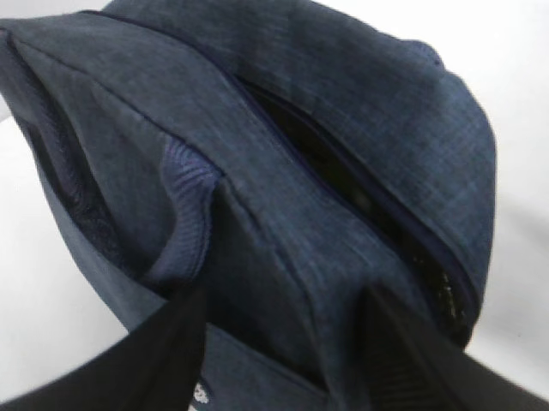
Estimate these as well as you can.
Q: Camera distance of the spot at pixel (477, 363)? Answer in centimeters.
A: 7.9
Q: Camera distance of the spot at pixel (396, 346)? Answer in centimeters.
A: 8.9
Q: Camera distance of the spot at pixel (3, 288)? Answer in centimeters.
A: 32.4
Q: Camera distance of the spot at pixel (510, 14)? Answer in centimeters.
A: 42.8
